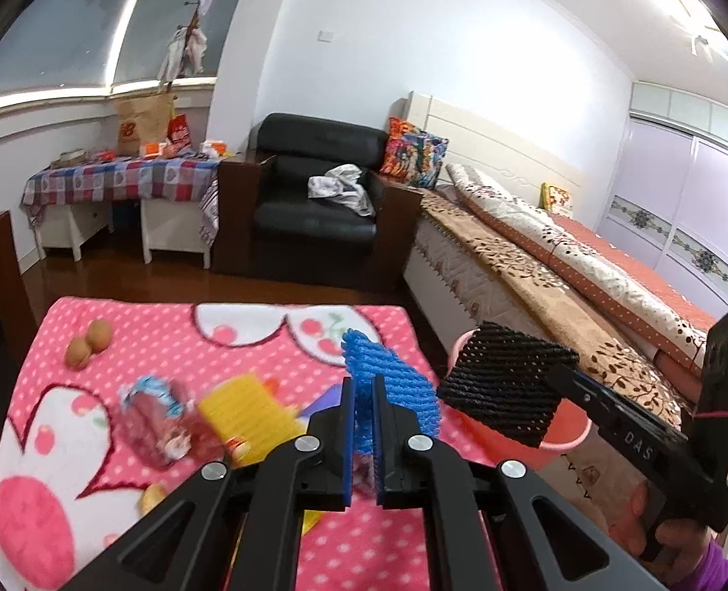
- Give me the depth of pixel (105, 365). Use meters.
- 0.234 meters
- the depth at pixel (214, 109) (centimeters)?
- 140.2 centimeters
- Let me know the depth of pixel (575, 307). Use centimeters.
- 67.1 centimeters
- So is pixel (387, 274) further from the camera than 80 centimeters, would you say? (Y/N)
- Y
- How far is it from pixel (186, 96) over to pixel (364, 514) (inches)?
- 86.8 inches
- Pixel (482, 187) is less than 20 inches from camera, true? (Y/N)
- N
